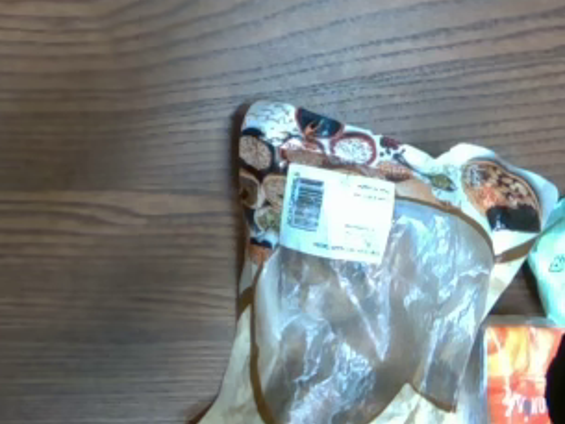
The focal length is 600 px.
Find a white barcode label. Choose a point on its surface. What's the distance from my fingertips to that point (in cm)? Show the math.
Where the fingertips would meet: at (254, 357), depth: about 9.5 cm
White barcode label: at (338, 204), depth: about 27.0 cm
Ahead = object depth - fingertip depth = 27.0 - 9.5 = 17.5 cm
Right of the fingertips: about 3.6 cm
Down from the fingertips: about -0.7 cm
Straight-line distance = sqrt(ahead^2 + right^2 + down^2) = sqrt(17.5^2 + 3.6^2 + (-0.7)^2) = 17.9 cm
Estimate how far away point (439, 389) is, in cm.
27.1
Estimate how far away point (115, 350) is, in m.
0.311
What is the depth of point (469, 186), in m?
0.278
